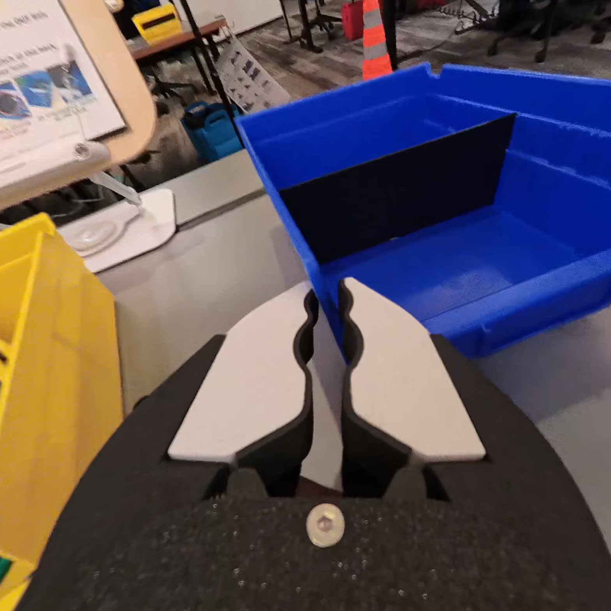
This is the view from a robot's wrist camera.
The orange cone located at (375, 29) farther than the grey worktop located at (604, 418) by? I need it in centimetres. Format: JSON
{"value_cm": 127.0}

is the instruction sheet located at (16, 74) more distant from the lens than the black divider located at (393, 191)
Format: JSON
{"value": true}

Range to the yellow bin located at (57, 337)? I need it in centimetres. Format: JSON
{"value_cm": 22.9}

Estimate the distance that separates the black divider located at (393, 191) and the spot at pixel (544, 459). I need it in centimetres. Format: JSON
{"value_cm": 21.6}

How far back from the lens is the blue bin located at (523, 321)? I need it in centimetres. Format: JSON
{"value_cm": 13.3}

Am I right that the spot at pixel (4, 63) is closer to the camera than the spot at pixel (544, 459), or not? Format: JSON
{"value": false}

